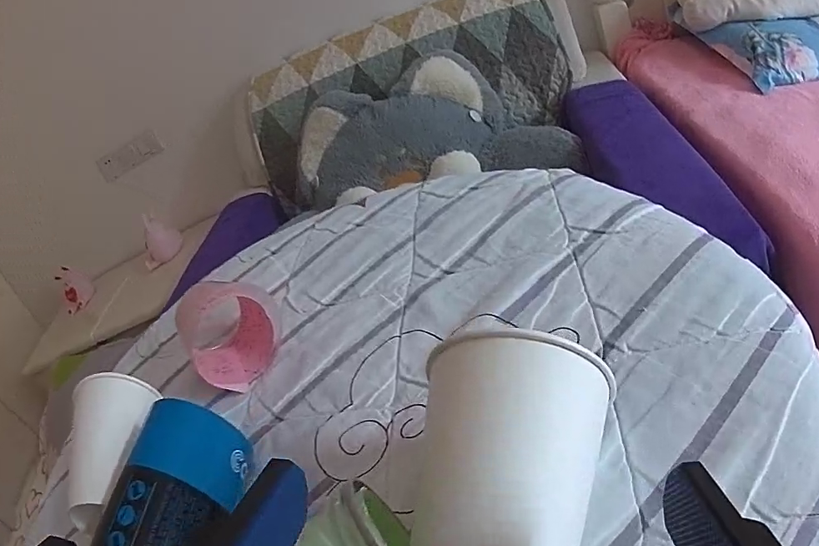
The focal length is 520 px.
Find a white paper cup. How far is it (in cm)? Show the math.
Pixel: (517, 401)
Edge pixels: (424, 459), (592, 485)
Span in the image = √((592 − 424)² + (485 − 459)²) = 170 px
Actual span ≈ 5.4 cm
Depth = focal length × actual span ÷ span in the image = 520 × 5.4 ÷ 170 = 16.5 cm
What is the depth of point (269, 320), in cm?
31.5
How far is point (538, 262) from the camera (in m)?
0.301
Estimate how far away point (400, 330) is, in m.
0.299
